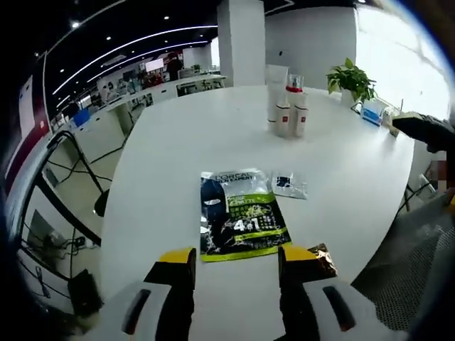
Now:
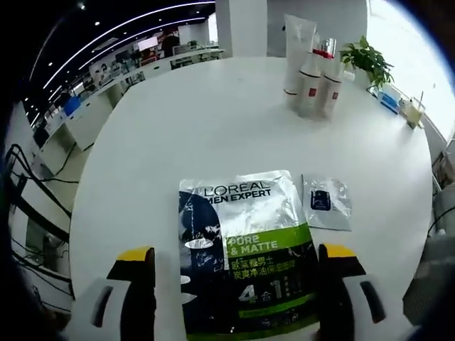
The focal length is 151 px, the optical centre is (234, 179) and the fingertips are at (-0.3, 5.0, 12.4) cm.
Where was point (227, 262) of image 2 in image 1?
[228, 208]
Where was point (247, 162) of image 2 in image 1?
[239, 163]
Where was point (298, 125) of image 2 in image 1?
[276, 142]
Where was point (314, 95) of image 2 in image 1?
[287, 121]
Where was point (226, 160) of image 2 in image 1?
[227, 163]
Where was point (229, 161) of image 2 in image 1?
[229, 163]
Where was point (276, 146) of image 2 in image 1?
[258, 155]
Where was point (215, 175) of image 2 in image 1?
[220, 170]
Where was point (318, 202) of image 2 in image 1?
[281, 182]
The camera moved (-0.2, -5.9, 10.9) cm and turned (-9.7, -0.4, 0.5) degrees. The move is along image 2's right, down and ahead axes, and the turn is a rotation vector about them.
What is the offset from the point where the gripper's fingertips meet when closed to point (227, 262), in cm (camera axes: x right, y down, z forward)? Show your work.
In image 1: (228, 208)
Lens distortion: too large to triangulate
Depth by eye ≈ 10.4 cm
Right of the camera ≈ -0.5 cm
Down from the camera ≈ 6.4 cm
Offset = (right, down, depth) − fingertips = (-0.5, 6.4, 10.4) − (-0.3, 5.0, 12.4) = (-0.2, 1.4, -2.0) cm
Between the fingers? maybe
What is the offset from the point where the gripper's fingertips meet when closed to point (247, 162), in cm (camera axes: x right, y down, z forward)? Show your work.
In image 1: (239, 163)
Lens distortion: small
With the camera's turn undone = (239, 163) rotated by (9.7, 0.4, -0.5) degrees = (240, 136)
Parallax in y = 136 − 162 = -26 px
Pixels from centre = 136 − 179 = -43 px
Depth = (focal length × move down − pixels from centre × move ahead) / parallax = (151 × (-5.9) − (-43) × 10.9) / (-26) = (-890.9 − (-468.7)) / (-26) = -422.2 / (-26) = 16.2 cm
Right of the camera = (x − centre x) × depth / focal length = (247 − 234) × 16.2 / 151 = 1.4 cm
Down from the camera = (y − centre y) × depth / focal length = (162 − 179) × 16.2 / 151 = -1.8 cm
Offset = (right, down, depth) − fingertips = (1.4, -1.8, 16.2) − (-0.3, 5.0, 12.4) = (1.7, -6.8, 3.8) cm
Between the fingers? no
